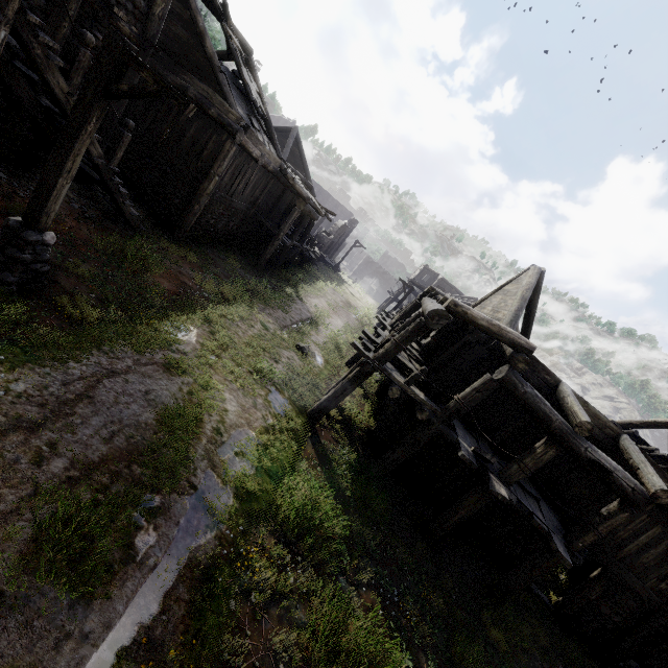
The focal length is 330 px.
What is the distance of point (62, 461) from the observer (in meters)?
4.38

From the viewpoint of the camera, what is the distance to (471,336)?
12445mm

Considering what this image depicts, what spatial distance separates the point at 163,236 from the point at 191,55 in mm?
7085

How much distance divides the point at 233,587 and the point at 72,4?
12802 mm

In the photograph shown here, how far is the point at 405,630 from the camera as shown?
657 cm

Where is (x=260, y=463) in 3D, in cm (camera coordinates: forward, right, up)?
(680, -150, -264)

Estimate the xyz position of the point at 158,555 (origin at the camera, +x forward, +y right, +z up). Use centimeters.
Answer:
(423, -223, -281)

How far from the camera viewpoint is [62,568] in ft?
11.5

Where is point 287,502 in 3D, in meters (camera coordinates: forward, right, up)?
(6.51, -0.90, -3.28)

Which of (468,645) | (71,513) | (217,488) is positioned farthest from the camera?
(468,645)

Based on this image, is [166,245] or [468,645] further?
[166,245]

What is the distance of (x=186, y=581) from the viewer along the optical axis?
4262mm

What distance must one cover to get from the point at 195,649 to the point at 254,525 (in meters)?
1.92

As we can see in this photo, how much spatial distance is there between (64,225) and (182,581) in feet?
31.5

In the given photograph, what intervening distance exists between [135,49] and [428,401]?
9452mm

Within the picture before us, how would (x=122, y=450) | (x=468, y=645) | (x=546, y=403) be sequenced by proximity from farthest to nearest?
(x=546, y=403) → (x=468, y=645) → (x=122, y=450)

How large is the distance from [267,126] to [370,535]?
18696 mm

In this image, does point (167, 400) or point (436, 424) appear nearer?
point (167, 400)

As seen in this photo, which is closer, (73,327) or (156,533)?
(156,533)

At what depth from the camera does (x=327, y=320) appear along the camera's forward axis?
20.0 meters

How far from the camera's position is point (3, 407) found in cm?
439

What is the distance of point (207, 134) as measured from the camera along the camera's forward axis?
1328 cm

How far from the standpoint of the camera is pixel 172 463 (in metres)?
5.39
